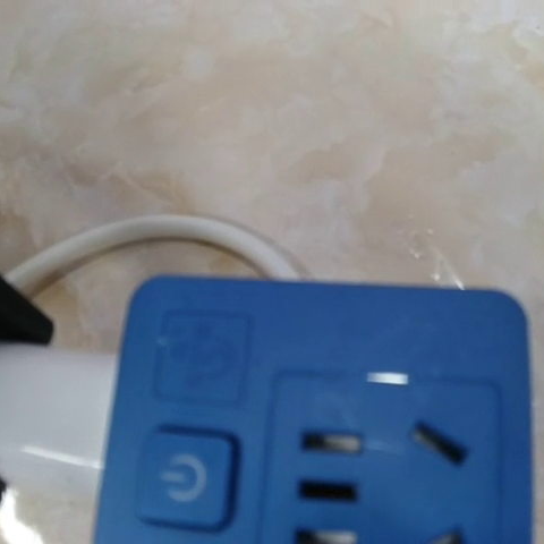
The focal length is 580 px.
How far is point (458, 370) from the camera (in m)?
0.076
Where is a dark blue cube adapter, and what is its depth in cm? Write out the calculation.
Position in the image: (287, 413)
Edge pixels: (113, 410), (529, 410)
Size in the image = 529 − 113 = 416 px
Real size ≈ 5.7 cm
Distance from the camera = focal length × real size ÷ size in the image = 580 × 5.7 ÷ 416 = 7.9 cm
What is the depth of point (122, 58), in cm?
21.9
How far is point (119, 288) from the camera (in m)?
0.182
